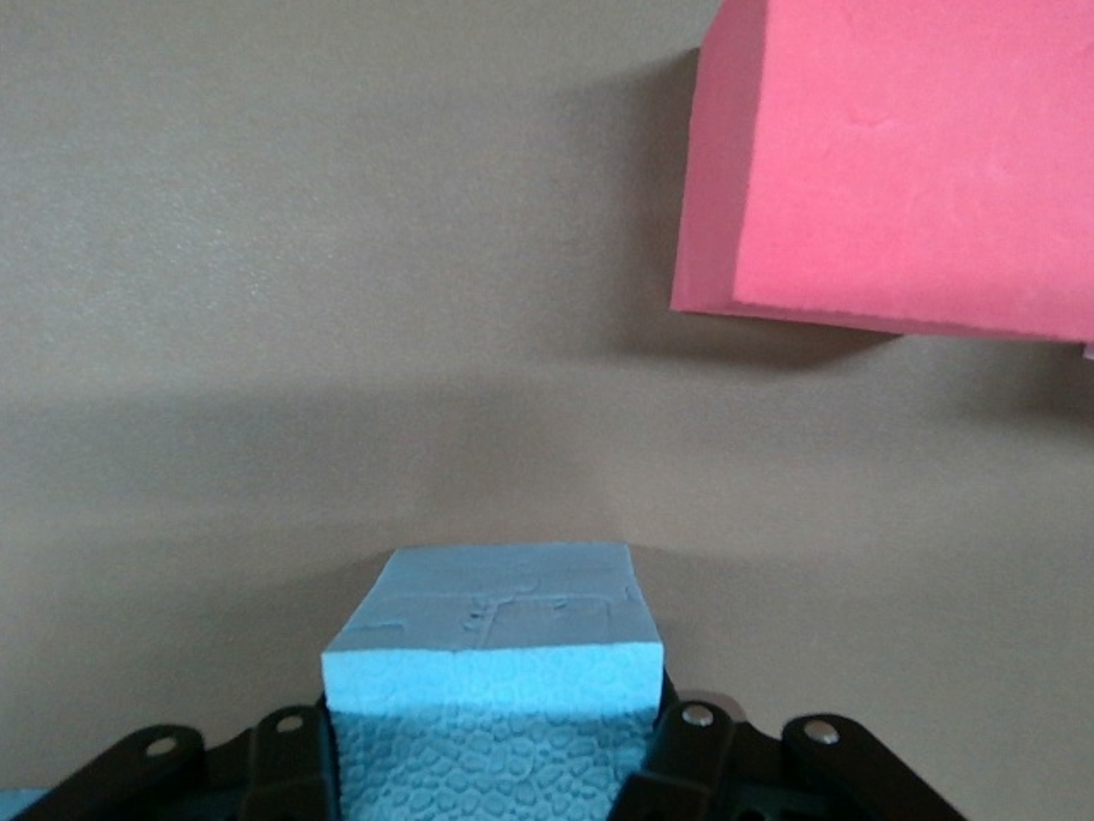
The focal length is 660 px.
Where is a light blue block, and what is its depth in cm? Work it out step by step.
Location: (491, 676)
Edge pixels: (325, 681), (660, 681)
Apparent span = 660 - 325 = 335 px
Real span ~ 5.7 cm
Depth = focal length * real span / apparent span = 660 * 5.7 / 335 = 11.2 cm
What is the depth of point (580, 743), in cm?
11.0
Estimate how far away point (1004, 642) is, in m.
0.171
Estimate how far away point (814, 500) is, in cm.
16.7
